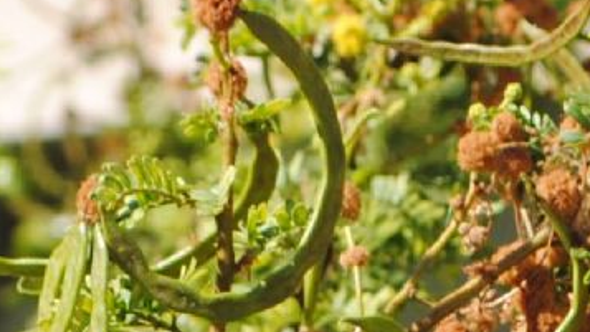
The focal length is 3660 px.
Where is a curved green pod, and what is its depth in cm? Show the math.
Location: (319, 213)
Endpoints: (202, 314), (319, 73)
Size in pixels = sqrt((319 - 202)^2 + (314 - 73)^2) = 268 px
True size: about 5.0 cm
Depth = focal length * true size / size in pixels = 3660 * 5.0 / 268 = 68.3 cm
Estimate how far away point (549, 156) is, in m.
0.72
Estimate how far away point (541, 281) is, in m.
0.73
